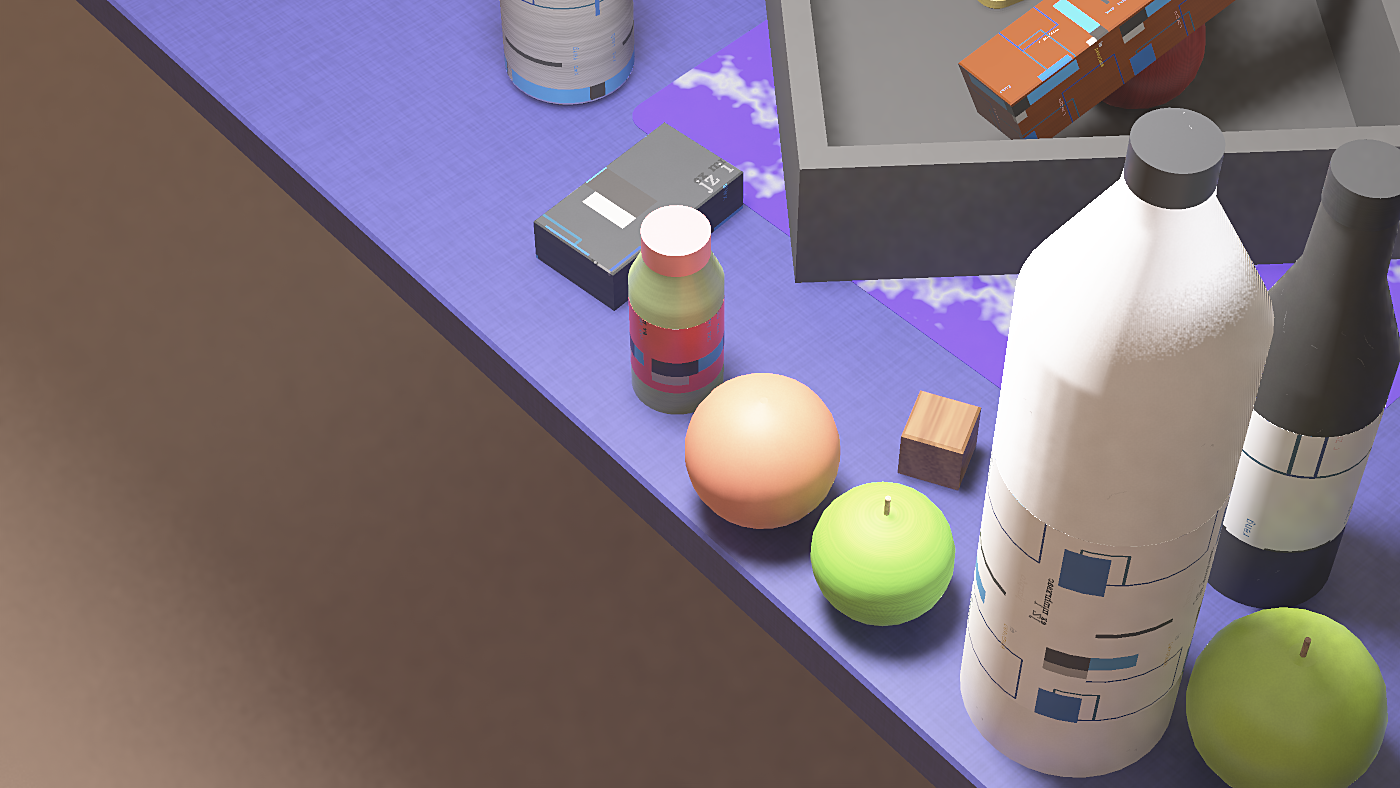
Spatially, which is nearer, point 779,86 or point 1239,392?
point 1239,392

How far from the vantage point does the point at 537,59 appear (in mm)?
1220

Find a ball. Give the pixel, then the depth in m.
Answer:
[762,450], 1.024 m

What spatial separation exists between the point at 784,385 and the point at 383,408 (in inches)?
46.15

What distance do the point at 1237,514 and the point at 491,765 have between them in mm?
1032

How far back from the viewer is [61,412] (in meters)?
2.17

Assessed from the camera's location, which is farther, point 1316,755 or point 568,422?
point 568,422

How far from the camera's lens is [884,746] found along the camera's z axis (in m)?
1.95

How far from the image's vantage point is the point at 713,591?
2.04 metres

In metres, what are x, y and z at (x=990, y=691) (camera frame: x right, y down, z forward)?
(0.115, 0.118, 0.979)

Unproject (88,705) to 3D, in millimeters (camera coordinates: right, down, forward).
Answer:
(-488, 248, 1973)

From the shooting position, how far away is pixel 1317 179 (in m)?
1.13

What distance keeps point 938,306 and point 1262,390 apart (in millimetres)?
231

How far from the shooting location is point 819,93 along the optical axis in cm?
114.0

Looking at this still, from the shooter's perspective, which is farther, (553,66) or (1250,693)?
(553,66)

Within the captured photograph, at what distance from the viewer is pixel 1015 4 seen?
4.225ft

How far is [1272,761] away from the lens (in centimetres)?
94.0

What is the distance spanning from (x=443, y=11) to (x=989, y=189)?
330 mm
